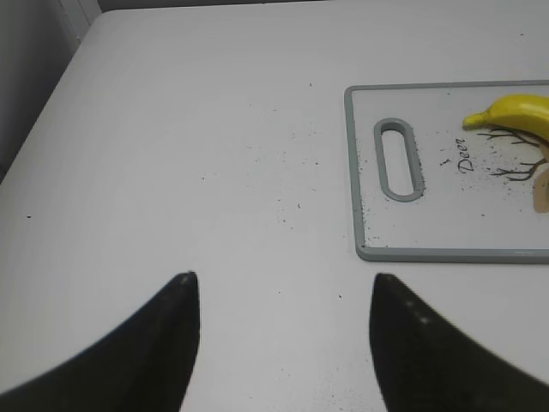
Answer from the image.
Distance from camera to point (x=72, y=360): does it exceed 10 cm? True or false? false
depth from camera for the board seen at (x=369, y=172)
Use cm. about 42.4 cm
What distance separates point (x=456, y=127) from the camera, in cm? about 45.0 cm
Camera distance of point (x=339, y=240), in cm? about 38.0 cm
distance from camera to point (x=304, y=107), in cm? about 49.2 cm
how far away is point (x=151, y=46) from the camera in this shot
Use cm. about 59.4 cm
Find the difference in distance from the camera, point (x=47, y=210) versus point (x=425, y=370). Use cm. about 33.1 cm
